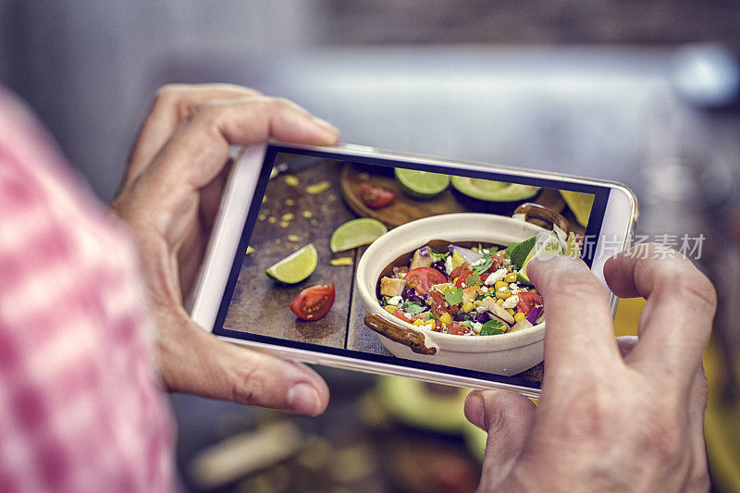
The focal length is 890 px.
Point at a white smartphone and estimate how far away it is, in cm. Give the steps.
Location: (398, 261)
Edge pixels: (205, 261), (627, 246)
Size in the image = sqrt((627 - 205)^2 + (261 - 246)^2) = 422 px
True size ≈ 14.8 cm
Distance from the camera = focal length * true size / size in the image = 890 * 14.8 / 422 = 31.2 cm
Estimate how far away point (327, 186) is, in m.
0.332
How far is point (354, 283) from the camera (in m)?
0.313
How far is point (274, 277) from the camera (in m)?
0.313
